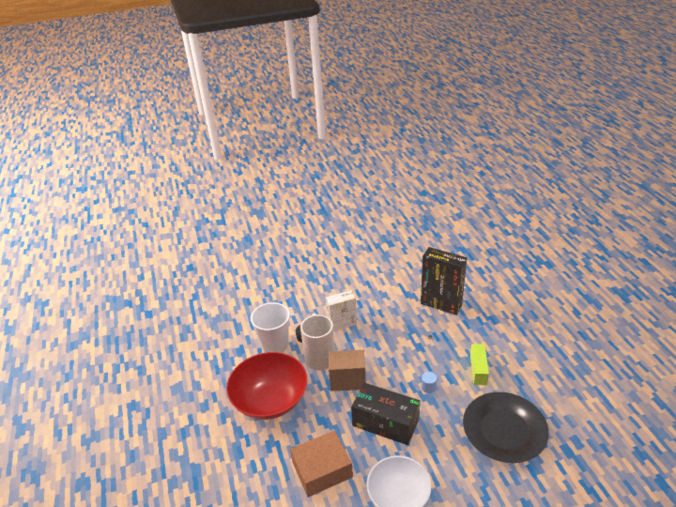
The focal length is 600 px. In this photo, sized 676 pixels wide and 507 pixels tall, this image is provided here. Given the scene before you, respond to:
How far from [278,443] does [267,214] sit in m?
0.81

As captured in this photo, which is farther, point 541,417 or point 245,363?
point 245,363

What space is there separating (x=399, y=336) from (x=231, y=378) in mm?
397

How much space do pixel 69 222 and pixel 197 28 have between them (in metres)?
0.70

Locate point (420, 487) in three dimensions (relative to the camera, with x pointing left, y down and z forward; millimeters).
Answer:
(-150, 429, 1082)

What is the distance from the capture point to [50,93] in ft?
8.60

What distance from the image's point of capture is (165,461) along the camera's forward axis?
45.85 inches

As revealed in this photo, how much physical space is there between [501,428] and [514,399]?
0.244 feet

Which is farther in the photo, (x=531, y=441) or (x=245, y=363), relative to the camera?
(x=245, y=363)

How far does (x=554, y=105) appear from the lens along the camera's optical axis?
7.496ft

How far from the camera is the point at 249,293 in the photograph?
1535 mm

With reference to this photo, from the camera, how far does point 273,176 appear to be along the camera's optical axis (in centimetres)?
197.9

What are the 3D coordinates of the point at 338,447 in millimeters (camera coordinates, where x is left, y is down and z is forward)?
(-1, 363, 1111)

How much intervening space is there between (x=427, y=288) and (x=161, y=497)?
0.73 meters

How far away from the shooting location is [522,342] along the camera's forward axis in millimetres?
1352

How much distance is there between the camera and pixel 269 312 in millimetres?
1373

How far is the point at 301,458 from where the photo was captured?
1097 millimetres

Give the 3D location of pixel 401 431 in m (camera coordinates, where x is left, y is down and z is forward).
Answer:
(-0.122, 0.343, 1.140)

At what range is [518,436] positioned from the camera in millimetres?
1157

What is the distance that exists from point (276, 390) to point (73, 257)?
31.05 inches
